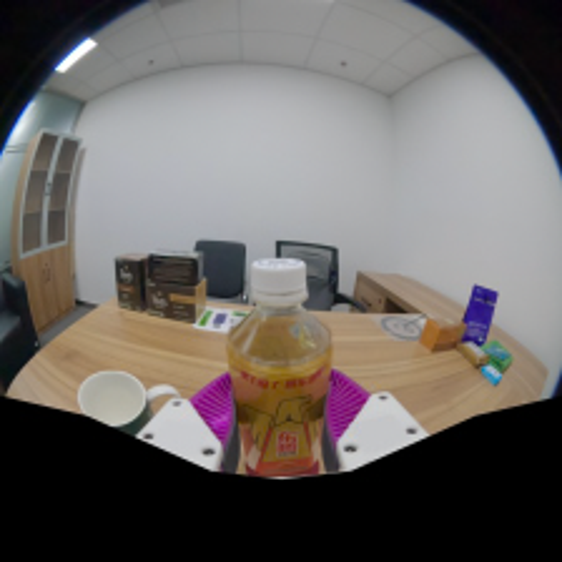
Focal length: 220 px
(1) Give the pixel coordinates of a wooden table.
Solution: (x=352, y=352)
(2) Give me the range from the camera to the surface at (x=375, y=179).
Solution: It's 1.61 meters away.
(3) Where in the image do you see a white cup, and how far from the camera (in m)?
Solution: (x=114, y=397), 0.16 meters
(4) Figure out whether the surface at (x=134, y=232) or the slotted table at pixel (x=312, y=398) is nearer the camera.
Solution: I can't spot any slotted table.
